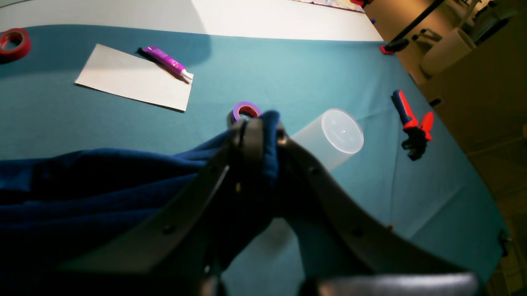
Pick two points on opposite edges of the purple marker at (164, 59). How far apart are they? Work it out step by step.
Physical size ≈ 7.9 cm
Endpoints: (147, 47), (192, 78)
Size in the image = √((192 - 147)² + (78 - 47)²) = 55 px
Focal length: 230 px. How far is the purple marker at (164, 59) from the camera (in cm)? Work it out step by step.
Depth = focal length · physical size / size in the image = 230 · 7.9 / 55 = 33.0 cm
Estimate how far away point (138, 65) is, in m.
0.328
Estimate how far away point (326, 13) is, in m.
0.643
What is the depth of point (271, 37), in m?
0.489
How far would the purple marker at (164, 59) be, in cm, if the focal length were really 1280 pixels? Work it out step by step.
Depth = focal length · physical size / size in the image = 1280 · 7.9 / 55 = 183.9 cm
